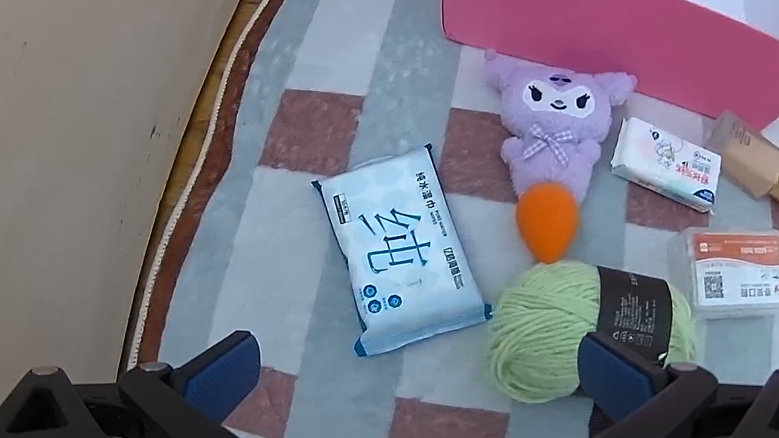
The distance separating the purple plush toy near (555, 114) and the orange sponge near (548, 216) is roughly 3 inches.
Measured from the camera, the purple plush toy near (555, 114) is 12 inches away.
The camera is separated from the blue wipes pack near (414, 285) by 12 inches.
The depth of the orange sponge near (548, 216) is 11 inches.
